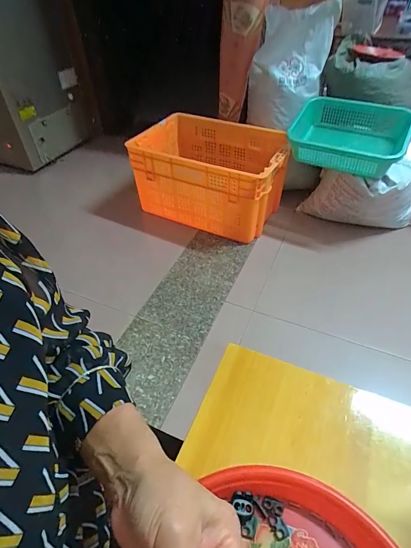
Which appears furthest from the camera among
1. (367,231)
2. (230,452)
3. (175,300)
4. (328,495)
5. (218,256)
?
(367,231)

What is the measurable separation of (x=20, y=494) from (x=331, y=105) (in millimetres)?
1522

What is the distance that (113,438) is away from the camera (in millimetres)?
268

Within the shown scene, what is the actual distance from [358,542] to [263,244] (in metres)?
1.170

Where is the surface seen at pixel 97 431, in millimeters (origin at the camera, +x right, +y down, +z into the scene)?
(-91, 134, 277)

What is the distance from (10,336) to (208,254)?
1129 mm

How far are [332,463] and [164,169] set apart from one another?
3.779ft

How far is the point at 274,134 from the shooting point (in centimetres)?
134.7

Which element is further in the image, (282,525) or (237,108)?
(237,108)

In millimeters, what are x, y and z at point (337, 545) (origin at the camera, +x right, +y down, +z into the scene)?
(109, 224, 271)

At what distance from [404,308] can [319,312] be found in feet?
0.972

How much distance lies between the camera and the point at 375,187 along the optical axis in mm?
1213

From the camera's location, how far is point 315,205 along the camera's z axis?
1444 mm

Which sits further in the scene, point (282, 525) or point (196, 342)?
point (196, 342)

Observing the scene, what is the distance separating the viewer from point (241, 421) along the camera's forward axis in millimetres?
347

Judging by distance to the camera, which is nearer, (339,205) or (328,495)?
(328,495)

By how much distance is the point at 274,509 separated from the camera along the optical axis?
286mm

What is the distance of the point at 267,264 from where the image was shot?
1262 mm

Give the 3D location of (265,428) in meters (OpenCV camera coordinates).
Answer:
(0.063, 0.160, 0.341)

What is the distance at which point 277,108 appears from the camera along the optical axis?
53.66 inches

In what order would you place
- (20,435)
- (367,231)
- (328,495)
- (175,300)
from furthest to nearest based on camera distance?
1. (367,231)
2. (175,300)
3. (328,495)
4. (20,435)

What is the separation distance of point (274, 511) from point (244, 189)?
101.3cm

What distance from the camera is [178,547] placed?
0.198 metres
